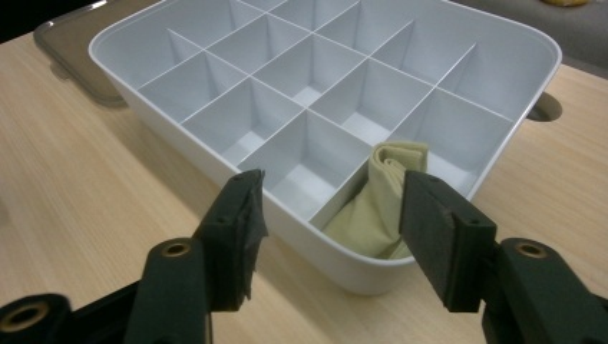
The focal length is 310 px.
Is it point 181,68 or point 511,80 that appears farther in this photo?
point 181,68

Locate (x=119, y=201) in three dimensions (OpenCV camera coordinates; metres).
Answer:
(-0.153, 0.025, 0.258)

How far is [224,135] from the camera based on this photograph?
10.89 inches

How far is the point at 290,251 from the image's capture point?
0.227 m

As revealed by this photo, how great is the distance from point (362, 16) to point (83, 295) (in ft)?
1.118

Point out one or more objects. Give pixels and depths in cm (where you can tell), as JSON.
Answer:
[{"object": "white divided tray", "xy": [145, 86]}, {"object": "folded pale yellow-green cloth", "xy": [383, 201], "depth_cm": 17.5}]

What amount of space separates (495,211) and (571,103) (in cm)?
15.8

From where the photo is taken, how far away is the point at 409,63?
0.314 meters

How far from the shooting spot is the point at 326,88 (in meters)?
0.320

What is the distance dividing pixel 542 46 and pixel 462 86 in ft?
0.222

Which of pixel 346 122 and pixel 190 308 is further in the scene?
pixel 346 122

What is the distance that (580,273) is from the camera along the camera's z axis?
0.209 m

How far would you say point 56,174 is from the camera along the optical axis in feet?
0.911

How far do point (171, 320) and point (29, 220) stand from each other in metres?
0.286

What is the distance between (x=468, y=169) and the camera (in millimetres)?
255

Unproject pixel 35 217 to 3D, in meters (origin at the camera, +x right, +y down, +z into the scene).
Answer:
(-0.220, 0.037, 0.254)

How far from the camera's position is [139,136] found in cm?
30.0

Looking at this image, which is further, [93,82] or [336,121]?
[93,82]
